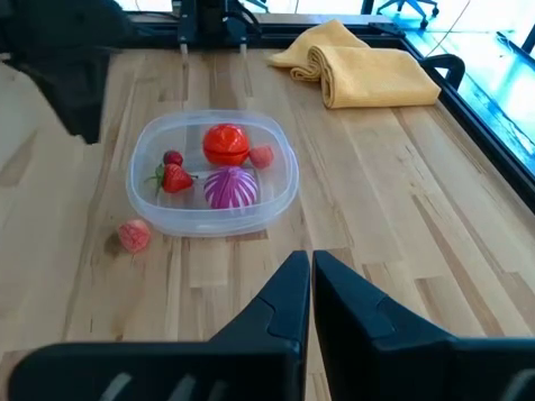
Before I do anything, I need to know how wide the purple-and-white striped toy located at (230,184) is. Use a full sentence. The purple-and-white striped toy located at (230,184) is approximately 5.7 centimeters in width.
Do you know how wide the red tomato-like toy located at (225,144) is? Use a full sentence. The width across the red tomato-like toy located at (225,144) works out to 5.2 centimeters.
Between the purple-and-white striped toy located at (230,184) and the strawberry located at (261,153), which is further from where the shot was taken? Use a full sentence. Looking at the strawberry located at (261,153) and the purple-and-white striped toy located at (230,184), the one further back is the strawberry.
